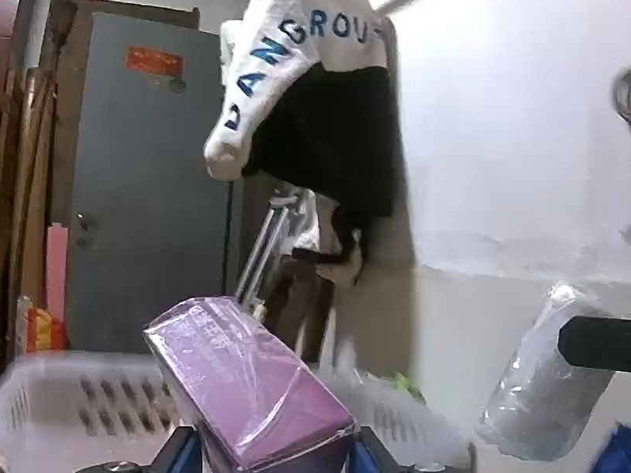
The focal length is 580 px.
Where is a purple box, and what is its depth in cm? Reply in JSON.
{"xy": [269, 422], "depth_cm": 13.7}
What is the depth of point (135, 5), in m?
2.605
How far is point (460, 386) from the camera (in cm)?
115.6
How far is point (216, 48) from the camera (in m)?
2.630
